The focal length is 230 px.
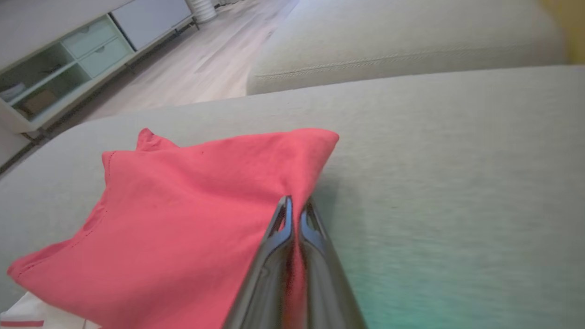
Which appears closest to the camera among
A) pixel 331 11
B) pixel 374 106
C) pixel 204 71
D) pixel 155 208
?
pixel 155 208

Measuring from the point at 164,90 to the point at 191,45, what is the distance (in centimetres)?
90.5

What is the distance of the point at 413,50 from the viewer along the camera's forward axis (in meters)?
0.362

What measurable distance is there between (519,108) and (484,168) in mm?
80

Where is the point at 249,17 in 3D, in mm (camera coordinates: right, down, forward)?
(-441, -1494, 2438)

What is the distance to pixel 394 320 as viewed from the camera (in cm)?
9.8

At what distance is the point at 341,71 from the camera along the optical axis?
0.405 meters

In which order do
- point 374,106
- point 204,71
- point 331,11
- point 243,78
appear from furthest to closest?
point 204,71 > point 243,78 > point 331,11 > point 374,106

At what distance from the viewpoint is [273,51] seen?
19.17 inches

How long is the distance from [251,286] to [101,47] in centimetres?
243.8

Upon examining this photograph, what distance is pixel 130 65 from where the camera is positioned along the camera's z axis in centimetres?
231.0

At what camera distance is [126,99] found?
173.1cm

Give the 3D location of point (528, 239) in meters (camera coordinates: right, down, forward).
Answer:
(0.119, 0.037, 0.107)

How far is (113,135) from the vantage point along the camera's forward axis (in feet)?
1.131

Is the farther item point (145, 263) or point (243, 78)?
point (243, 78)

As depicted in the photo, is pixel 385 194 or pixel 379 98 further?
pixel 379 98

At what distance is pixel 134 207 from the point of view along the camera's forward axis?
16.9 cm

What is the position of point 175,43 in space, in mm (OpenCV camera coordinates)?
(-1286, -1328, 2594)

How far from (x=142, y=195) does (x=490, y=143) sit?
10.00 inches

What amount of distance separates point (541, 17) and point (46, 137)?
243.0 centimetres

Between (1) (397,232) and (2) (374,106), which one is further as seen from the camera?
(2) (374,106)

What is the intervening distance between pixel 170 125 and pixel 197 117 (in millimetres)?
41

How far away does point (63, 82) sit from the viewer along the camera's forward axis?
1.672 m
